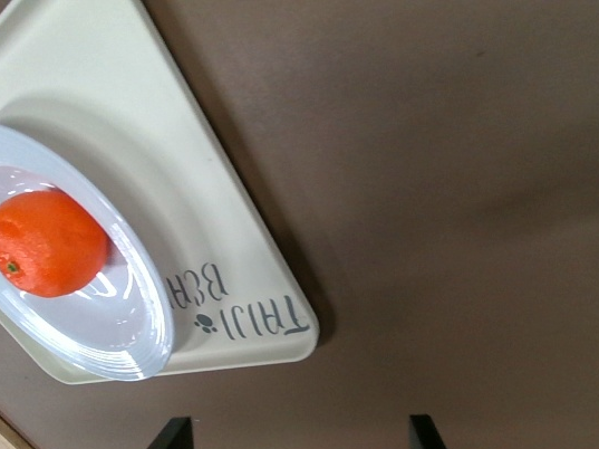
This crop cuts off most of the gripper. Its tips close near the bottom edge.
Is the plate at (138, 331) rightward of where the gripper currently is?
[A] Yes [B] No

B

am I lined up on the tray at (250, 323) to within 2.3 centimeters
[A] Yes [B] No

B

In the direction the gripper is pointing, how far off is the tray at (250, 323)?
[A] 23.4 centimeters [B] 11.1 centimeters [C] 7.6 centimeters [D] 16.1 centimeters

D

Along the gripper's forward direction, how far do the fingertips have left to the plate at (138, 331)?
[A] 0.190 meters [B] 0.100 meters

A

